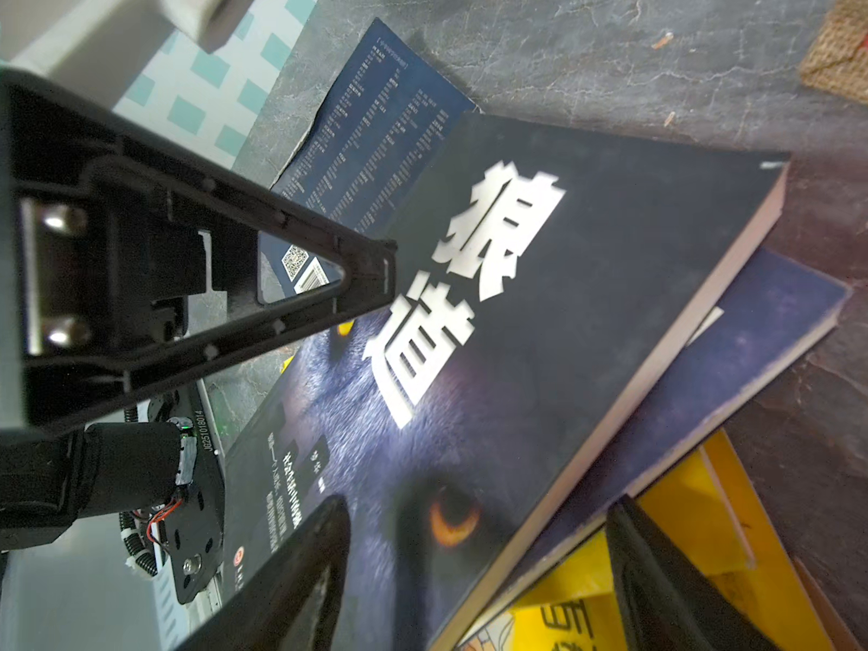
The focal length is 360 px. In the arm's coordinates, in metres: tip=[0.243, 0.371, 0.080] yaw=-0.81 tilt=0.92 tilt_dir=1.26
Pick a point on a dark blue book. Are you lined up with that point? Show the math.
Dark blue book: pixel (391, 109)
Where the gripper would land if lowered vertically: (481, 524)
Offset right in the picture ~ -0.104 m
Offset up in the picture ~ 0.222 m
Picture right, in the arm's axes = (cos(yaw), sin(yaw)) = (cos(-0.81), sin(-0.81)) = (0.689, -0.724)
Picture up, in the arm's axes = (-sin(yaw), cos(yaw)) = (0.724, 0.689)
Move = offset right * picture right + offset up * picture up = -0.104 * (0.689, -0.724) + 0.222 * (0.724, 0.689) = (0.089, 0.228) m
Target = tip + move = (0.243, 0.371) + (0.089, 0.228) = (0.332, 0.599) m
Distance to move = sqrt(0.089**2 + 0.228**2) = 0.245 m
Lined up (within 0.02 m)? 0.245 >= 0.02, so no
